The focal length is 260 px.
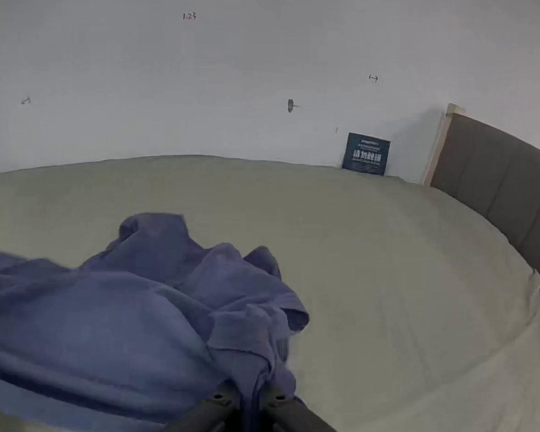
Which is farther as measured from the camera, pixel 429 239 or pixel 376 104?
pixel 376 104

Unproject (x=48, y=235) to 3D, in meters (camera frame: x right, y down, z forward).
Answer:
(-0.388, 0.015, 0.350)

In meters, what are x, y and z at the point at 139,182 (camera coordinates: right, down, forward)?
(-0.311, -0.091, 0.583)

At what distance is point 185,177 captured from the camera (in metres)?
0.627

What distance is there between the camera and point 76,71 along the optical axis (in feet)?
2.123

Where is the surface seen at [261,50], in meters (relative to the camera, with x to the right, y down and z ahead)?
(-0.017, -0.520, 0.726)

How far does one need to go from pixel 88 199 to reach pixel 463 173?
1.063 meters

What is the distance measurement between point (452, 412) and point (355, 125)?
0.869 meters

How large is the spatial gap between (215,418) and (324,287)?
282mm

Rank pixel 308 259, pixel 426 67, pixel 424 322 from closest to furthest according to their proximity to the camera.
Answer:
pixel 424 322
pixel 308 259
pixel 426 67

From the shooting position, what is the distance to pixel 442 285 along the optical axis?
14.10 inches

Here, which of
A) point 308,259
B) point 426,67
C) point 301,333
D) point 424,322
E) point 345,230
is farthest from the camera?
point 426,67

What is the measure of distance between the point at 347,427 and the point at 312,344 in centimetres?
9.4

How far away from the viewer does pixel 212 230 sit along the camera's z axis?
418 millimetres

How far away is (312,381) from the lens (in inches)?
8.28

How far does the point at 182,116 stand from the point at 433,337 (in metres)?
0.862

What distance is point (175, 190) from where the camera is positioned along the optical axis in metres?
0.553

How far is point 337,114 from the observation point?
0.847 metres

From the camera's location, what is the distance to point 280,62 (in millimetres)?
751

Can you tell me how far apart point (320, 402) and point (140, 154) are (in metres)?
0.894

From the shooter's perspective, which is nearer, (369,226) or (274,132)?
(369,226)

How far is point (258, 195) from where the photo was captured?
56.9cm

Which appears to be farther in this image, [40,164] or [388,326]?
[40,164]
